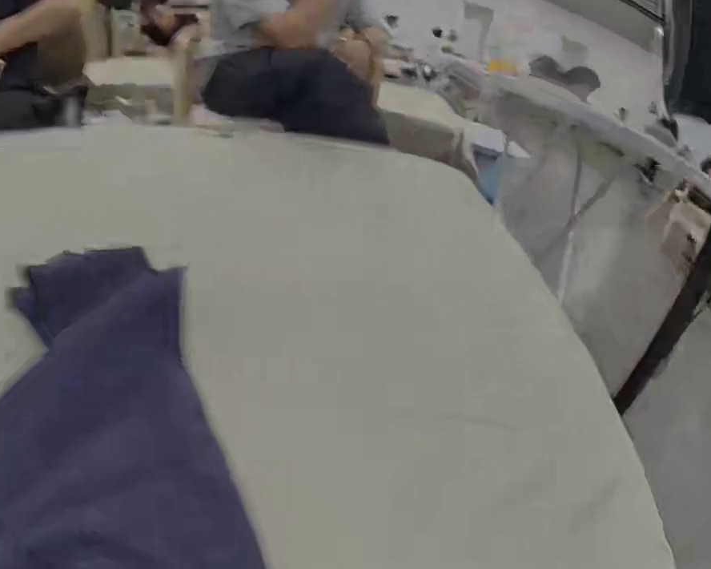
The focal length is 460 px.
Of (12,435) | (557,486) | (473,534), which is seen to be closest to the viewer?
(12,435)

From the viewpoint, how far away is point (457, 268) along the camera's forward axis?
53.7 centimetres

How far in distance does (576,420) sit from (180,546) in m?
0.335

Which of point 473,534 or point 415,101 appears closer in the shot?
point 473,534

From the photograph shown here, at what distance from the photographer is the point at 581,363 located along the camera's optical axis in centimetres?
44.4

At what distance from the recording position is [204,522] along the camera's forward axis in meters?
0.201

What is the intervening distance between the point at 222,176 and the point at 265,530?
0.532 metres

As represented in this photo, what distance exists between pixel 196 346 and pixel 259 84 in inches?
37.00

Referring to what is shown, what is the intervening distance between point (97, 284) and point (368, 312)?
23.3 cm

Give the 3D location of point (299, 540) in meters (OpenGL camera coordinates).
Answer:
(-0.025, -0.134, -0.215)

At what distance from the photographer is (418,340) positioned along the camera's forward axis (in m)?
0.395

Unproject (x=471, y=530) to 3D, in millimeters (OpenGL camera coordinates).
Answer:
(79, -141, -249)

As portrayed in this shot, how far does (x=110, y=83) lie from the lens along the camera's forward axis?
1576mm

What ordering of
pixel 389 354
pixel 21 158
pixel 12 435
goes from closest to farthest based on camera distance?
pixel 12 435, pixel 389 354, pixel 21 158

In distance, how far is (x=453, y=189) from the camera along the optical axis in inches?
31.50

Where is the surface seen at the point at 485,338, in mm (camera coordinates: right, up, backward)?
(124, -45, -428)

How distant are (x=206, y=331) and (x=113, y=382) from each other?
98mm

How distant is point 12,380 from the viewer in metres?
0.248

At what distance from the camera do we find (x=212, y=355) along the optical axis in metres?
0.318

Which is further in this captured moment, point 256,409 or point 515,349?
point 515,349

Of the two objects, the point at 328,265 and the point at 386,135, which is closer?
the point at 328,265

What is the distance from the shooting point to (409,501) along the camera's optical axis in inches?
10.08

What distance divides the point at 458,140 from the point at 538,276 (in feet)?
3.803
